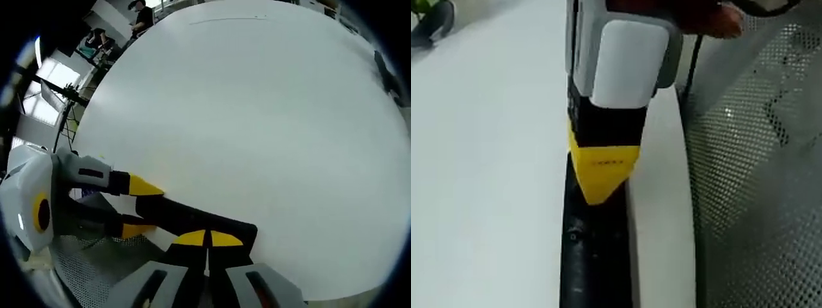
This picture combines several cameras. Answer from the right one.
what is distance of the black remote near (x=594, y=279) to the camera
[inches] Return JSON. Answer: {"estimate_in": 4.3}
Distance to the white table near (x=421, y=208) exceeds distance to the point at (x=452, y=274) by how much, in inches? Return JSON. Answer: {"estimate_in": 1.2}
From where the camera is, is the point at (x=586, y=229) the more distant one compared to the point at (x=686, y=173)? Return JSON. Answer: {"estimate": false}
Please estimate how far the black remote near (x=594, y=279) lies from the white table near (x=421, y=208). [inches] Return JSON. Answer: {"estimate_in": 5.9}
